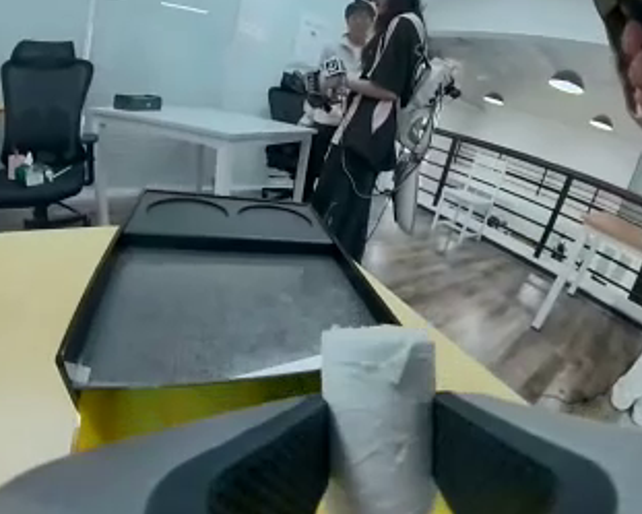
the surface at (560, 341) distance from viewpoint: 1.45 meters
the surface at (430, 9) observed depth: 2.62 meters
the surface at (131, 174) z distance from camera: 2.16 meters
